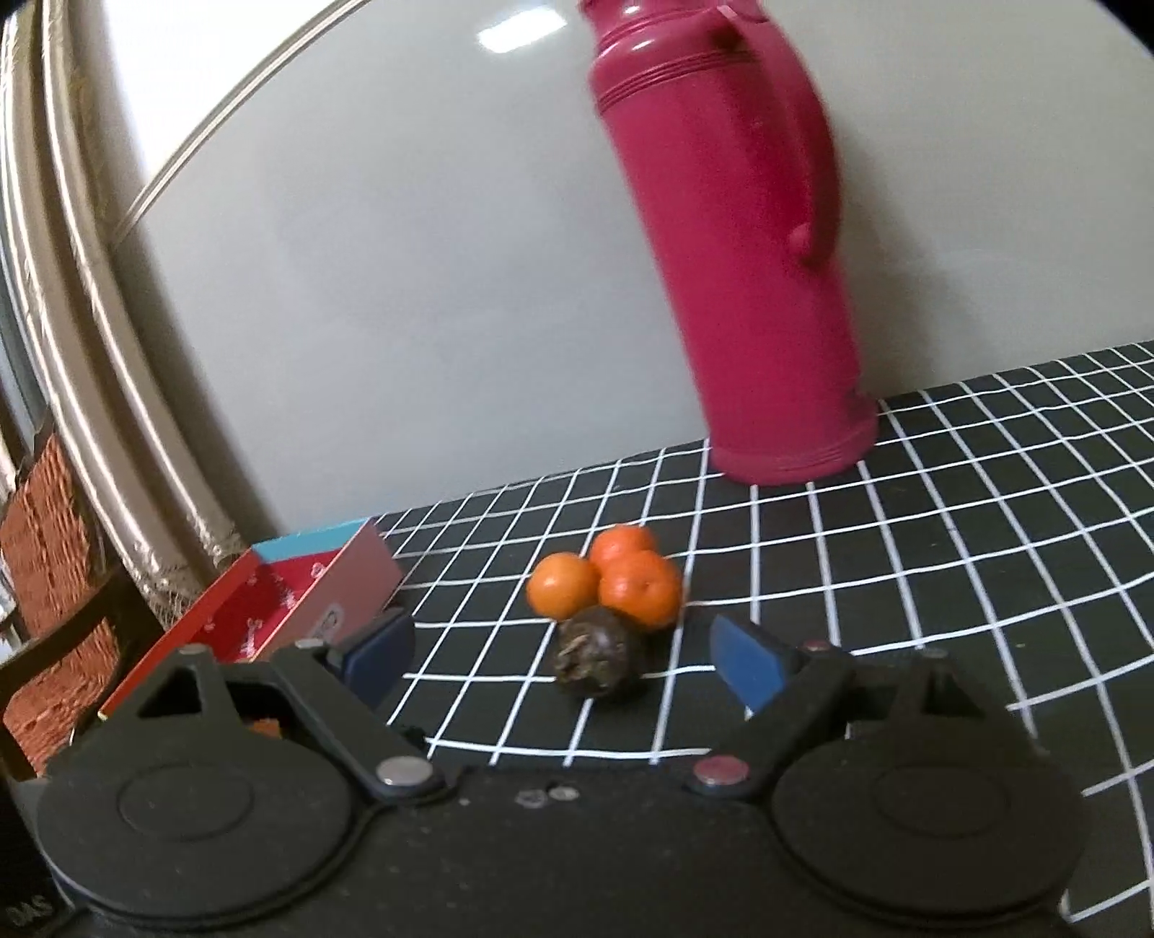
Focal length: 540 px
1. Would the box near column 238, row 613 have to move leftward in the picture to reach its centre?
No.
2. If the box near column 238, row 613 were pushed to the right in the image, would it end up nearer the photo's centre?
Yes.
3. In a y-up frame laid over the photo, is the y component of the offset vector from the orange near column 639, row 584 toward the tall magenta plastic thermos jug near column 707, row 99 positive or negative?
Positive.
